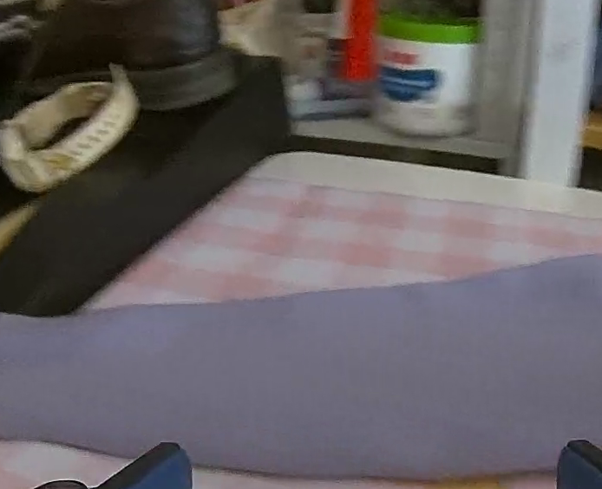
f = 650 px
(1) What's the range from the camera to the surface at (340, 410)?
Solution: 9.2 in.
(2) Please identify which of the surface at (203, 362) and the surface at (533, 243) is nearest the camera.
Solution: The surface at (203, 362).
(3) Taking depth into account, what's the distance between the surface at (340, 410) and the surface at (69, 274)?
Solution: 6.1 in.
(4) From this vantage point, how far off is the surface at (520, 277)?
Solution: 11.9 in.
(5) Can you see whether the surface at (391, 400) or the surface at (69, 274) is farther from the camera?
Solution: The surface at (69, 274).
(6) Camera-to-surface at (281, 192) range?
Solution: 17.2 in.
